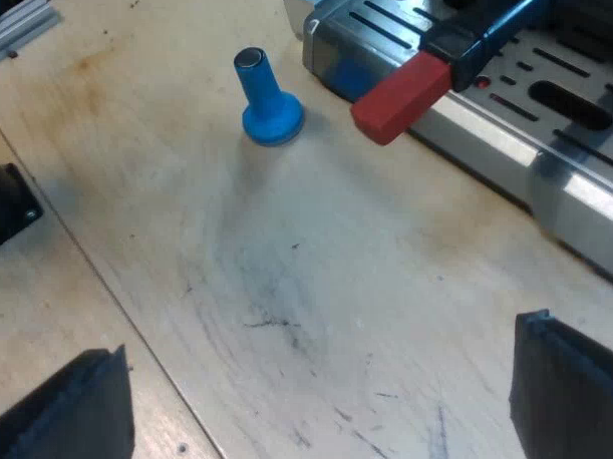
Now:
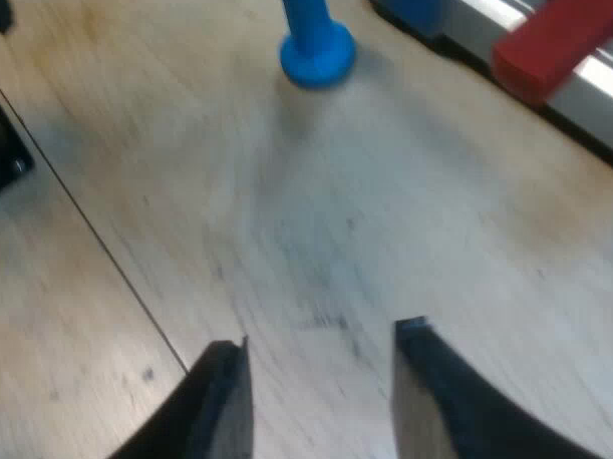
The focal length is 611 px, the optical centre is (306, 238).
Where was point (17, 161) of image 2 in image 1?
[29, 211]
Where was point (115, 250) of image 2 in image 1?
[106, 276]
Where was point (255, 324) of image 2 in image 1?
[216, 328]
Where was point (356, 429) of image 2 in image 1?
[293, 404]
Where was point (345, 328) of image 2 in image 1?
[287, 327]
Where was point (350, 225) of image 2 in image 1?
[294, 249]
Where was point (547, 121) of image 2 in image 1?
[449, 164]
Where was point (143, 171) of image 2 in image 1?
[131, 214]
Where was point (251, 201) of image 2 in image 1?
[217, 234]
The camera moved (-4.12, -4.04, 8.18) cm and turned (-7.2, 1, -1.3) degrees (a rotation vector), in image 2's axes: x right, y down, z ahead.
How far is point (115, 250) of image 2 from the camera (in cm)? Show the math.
Match in image 1: (106, 276)
Lens distortion: small
Without the rotation = (106, 276) rotated by (7.2, -1, 1.3) degrees = (94, 194)
Disparity in y = 194 - 250 = -56 px
Pixels from centre = 194 - 238 = -44 px
Depth = (focal length * move down - pixels from centre * move ahead) / disparity = (611 * (-4.04) - (-44) * 8.18) / (-56) = (-2468.44 - (-359.92)) / (-56) = -2108.52 / (-56) = 37.7 cm
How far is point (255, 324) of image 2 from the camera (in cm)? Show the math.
Match in image 1: (216, 328)
Lens distortion: small
Without the rotation = (216, 328) rotated by (7.2, -1, 1.3) degrees = (205, 249)
Disparity in y = 249 - 324 = -75 px
Pixels from centre = 249 - 238 = 11 px
Depth = (focal length * move down - pixels from centre * move ahead) / disparity = (611 * (-4.04) - 11 * 8.18) / (-75) = (-2468.44 - 89.98) / (-75) = -2558.42 / (-75) = 34.1 cm
